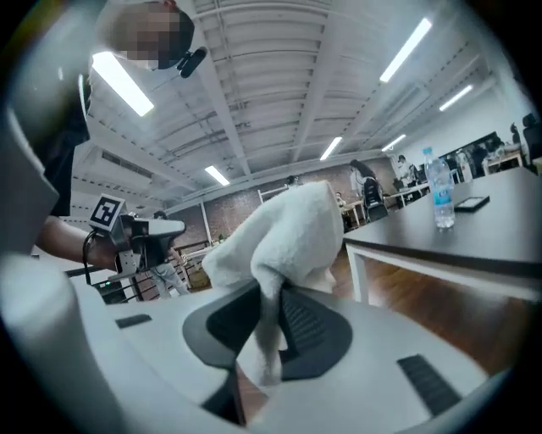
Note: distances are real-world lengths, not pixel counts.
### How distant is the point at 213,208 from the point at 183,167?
about 1.78 m

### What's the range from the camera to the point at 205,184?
about 4.27 m

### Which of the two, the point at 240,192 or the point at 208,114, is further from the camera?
the point at 240,192

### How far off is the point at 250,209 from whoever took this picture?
about 4.36 m

